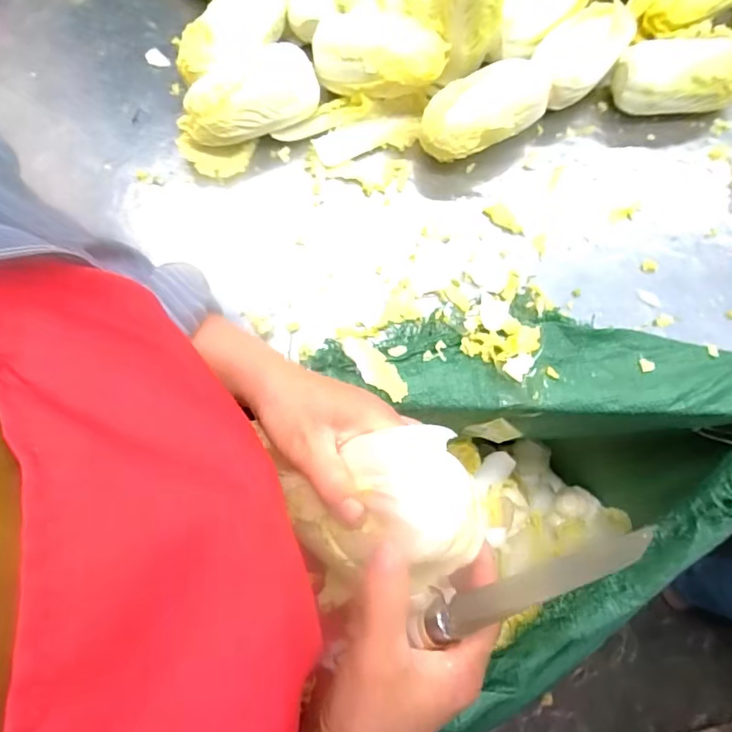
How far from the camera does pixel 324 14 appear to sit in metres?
0.53

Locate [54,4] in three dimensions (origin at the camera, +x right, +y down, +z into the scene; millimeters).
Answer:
(-341, -395, 576)

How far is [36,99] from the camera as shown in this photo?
0.55 m

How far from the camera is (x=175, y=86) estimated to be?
0.55 metres

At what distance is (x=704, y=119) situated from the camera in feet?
1.93

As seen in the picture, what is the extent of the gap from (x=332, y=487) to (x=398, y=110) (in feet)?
1.40

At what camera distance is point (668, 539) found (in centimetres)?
50.7

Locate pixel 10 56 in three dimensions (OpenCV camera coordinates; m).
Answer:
(-0.372, -0.324, 0.552)

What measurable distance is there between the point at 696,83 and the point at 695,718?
3.786 feet

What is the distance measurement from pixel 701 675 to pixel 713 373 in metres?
0.89

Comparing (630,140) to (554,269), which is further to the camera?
(630,140)

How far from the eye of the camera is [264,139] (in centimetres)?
52.8

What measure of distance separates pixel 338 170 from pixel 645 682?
3.776ft

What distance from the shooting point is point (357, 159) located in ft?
1.78

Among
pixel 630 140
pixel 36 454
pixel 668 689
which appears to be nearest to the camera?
pixel 36 454

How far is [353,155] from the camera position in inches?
21.38

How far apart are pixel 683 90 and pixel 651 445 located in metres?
0.38

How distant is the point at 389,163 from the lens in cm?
54.4

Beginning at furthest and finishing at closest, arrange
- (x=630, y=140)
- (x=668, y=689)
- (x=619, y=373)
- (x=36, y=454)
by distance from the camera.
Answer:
1. (x=668, y=689)
2. (x=630, y=140)
3. (x=619, y=373)
4. (x=36, y=454)

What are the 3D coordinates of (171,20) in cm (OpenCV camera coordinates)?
(-21.2, -37.7, 57.6)

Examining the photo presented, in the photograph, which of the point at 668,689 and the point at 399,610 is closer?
the point at 399,610

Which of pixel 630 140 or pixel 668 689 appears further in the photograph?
pixel 668 689

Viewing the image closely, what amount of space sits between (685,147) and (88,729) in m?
0.69
